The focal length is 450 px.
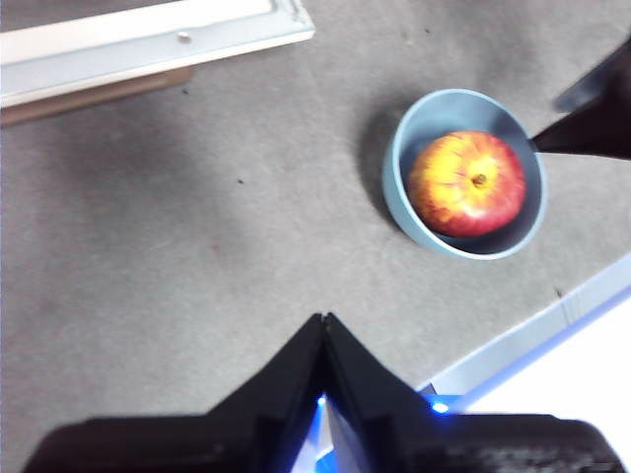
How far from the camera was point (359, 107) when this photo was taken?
0.35 m

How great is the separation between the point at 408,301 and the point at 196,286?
15.1 centimetres

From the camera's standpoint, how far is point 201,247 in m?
0.29

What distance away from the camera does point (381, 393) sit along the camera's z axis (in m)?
0.09

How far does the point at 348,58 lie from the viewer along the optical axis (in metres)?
0.36

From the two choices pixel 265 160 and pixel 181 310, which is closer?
pixel 181 310

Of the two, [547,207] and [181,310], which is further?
[547,207]

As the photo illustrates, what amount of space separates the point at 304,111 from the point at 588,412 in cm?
32.8

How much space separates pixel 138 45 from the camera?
26.3 cm

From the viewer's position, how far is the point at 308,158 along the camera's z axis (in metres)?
0.33

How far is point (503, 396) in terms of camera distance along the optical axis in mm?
340

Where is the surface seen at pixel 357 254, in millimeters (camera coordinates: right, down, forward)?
(25, 13, 324)

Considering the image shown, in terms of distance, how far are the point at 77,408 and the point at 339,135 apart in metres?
0.25

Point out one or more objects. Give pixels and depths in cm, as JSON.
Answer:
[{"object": "apple", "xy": [465, 183], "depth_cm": 29.1}, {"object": "bowl", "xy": [406, 211], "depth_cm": 28.1}]

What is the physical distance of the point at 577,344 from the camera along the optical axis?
372mm

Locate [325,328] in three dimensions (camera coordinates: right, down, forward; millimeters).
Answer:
(1, 24, 119)

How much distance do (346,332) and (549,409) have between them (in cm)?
31.0

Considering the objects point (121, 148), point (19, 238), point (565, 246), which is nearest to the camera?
point (19, 238)
